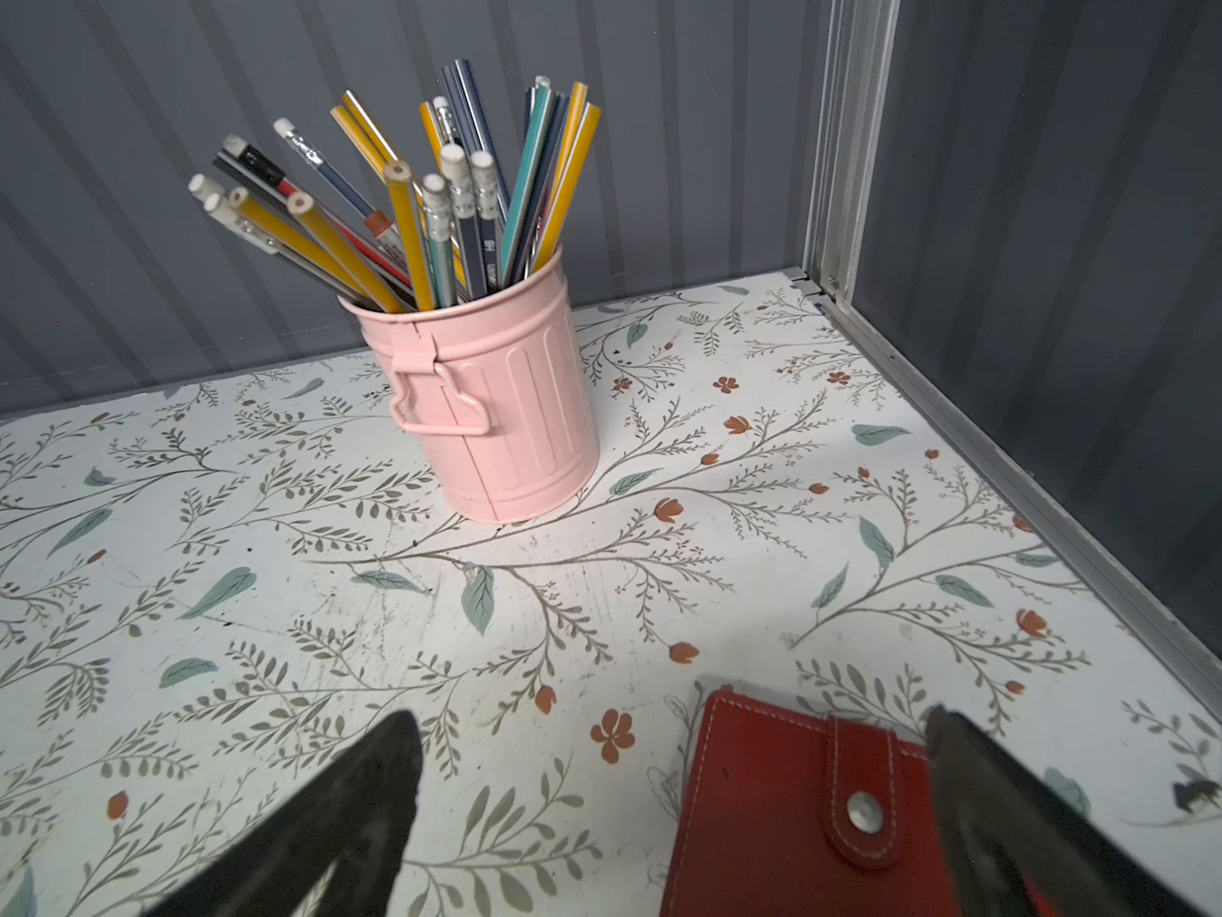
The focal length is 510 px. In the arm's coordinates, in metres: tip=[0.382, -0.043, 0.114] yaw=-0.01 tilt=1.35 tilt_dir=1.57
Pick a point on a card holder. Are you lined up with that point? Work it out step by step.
Card holder: at (780, 811)
Going straight down, the gripper lands at: (683, 873)
Offset right in the picture ≈ 0.030 m
Offset up in the picture ≈ 0.013 m
Picture right, in the arm's axes = (cos(yaw), sin(yaw)) = (cos(-0.01), sin(-0.01)) = (1.000, -0.010)
Picture up, in the arm's axes = (-sin(yaw), cos(yaw)) = (0.010, 1.000)
Move = offset right * picture right + offset up * picture up = 0.030 * (1.000, -0.010) + 0.013 * (0.010, 1.000) = (0.030, 0.013) m
New position = tip + move = (0.382, -0.043) + (0.030, 0.013) = (0.412, -0.030) m
Distance to move = sqrt(0.030^2 + 0.013^2) = 0.033 m
Lined up (within 0.02 m)? 0.033 >= 0.02, so no
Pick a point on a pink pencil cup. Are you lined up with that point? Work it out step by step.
Pink pencil cup: at (502, 413)
Going straight down, the gripper lands at: (683, 873)
Offset right in the picture ≈ -0.075 m
Offset up in the picture ≈ 0.144 m
Picture right, in the arm's axes = (cos(yaw), sin(yaw)) = (cos(-0.01), sin(-0.01)) = (1.000, -0.010)
Picture up, in the arm's axes = (-sin(yaw), cos(yaw)) = (0.010, 1.000)
Move = offset right * picture right + offset up * picture up = -0.075 * (1.000, -0.010) + 0.144 * (0.010, 1.000) = (-0.074, 0.145) m
New position = tip + move = (0.382, -0.043) + (-0.074, 0.145) = (0.308, 0.102) m
Distance to move = sqrt((-0.074)^2 + 0.145^2) = 0.163 m
Lined up (within 0.02 m)? 0.163 >= 0.02, so no
